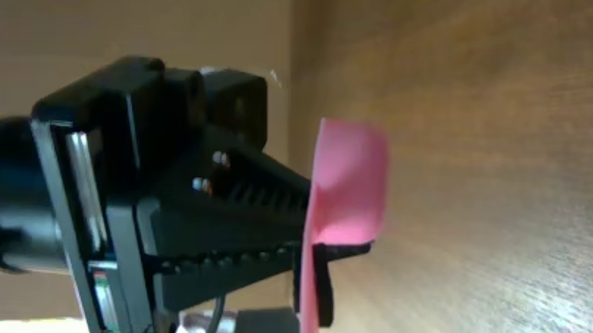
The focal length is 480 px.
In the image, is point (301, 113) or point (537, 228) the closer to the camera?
point (537, 228)

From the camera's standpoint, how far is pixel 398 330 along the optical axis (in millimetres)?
388

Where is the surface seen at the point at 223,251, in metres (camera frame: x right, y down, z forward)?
(-0.024, 0.029, 0.166)

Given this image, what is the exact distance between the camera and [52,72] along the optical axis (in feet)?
2.434

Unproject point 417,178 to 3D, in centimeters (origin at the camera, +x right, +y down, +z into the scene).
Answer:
(9.4, 0.9, 35.9)

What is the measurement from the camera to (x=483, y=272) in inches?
10.67

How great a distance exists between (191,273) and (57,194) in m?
0.048

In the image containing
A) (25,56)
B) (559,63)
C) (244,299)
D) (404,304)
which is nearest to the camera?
(559,63)

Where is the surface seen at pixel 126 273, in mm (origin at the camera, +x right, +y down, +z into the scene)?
(-56, 36, 165)

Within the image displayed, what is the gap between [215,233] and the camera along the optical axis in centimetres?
16.1

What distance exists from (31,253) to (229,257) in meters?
0.070

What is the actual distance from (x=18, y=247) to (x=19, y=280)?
2.104 feet

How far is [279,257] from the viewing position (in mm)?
170

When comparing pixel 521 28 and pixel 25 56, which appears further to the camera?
pixel 25 56

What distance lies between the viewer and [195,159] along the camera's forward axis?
0.595 ft

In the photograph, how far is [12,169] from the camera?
0.563ft

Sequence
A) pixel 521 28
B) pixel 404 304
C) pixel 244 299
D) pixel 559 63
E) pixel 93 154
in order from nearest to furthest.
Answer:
pixel 93 154 < pixel 559 63 < pixel 521 28 < pixel 404 304 < pixel 244 299

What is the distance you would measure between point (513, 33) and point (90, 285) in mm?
234

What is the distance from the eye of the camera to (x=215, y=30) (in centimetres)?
77.8

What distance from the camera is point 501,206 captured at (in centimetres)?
25.6

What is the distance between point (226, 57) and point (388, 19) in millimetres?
414

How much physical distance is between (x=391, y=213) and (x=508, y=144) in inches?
6.61

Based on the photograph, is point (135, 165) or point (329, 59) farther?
point (329, 59)
